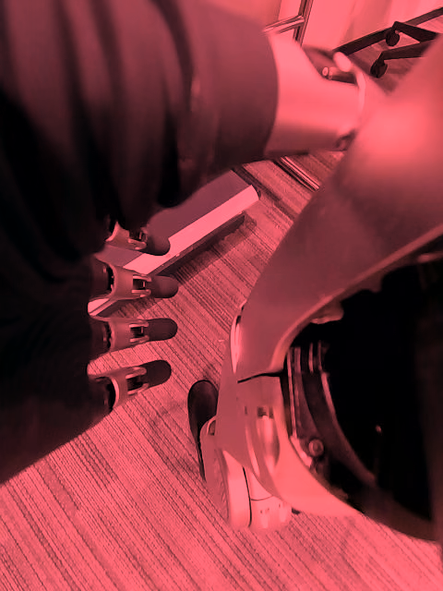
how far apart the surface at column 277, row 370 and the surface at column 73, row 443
590 mm
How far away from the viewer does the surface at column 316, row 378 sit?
91 mm
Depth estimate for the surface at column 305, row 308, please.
79 mm
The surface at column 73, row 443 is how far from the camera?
528 mm
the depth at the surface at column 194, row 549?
492 mm
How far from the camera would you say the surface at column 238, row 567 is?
489 mm
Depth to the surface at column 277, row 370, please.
98 mm
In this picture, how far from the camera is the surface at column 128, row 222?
64 mm
